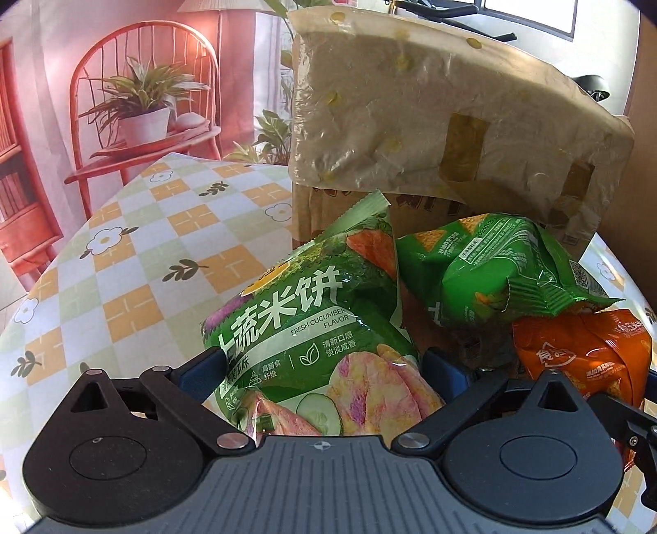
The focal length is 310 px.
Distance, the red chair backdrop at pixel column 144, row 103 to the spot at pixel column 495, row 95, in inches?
29.8 in
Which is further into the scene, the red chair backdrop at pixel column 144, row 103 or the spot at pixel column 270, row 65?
the spot at pixel column 270, row 65
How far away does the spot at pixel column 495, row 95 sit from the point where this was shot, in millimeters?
167 mm
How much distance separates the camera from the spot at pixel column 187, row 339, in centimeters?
22.6 cm
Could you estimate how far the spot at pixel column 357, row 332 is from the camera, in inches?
4.8 in
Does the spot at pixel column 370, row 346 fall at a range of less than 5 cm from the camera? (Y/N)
N
